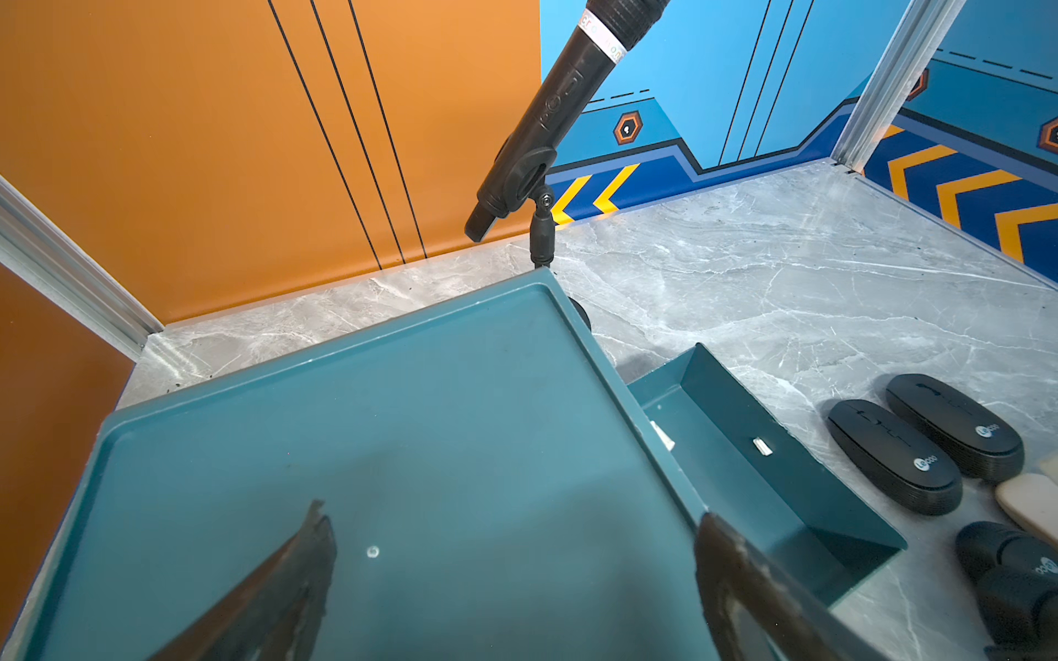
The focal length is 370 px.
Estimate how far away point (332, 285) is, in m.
0.542
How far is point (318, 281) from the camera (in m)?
0.565
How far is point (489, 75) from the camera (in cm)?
45.2
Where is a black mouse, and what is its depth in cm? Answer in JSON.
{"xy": [898, 458], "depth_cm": 31.1}
